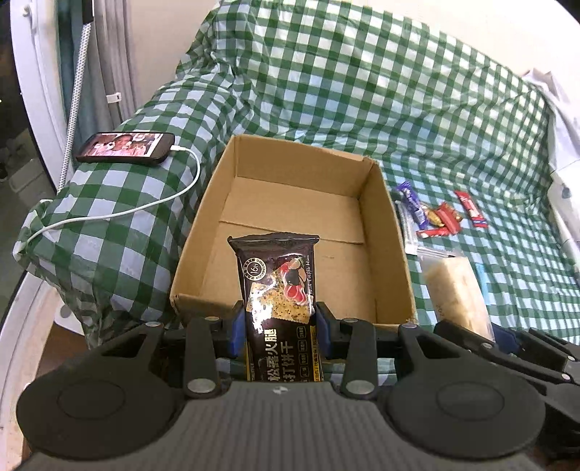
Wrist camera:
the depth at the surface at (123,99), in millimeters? 749 mm
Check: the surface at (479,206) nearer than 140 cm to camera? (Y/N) Y
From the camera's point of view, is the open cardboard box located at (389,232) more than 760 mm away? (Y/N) N
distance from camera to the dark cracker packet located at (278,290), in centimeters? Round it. 14 cm
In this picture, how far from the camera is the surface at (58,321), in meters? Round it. 0.66 m
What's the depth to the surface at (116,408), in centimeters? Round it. 4 cm
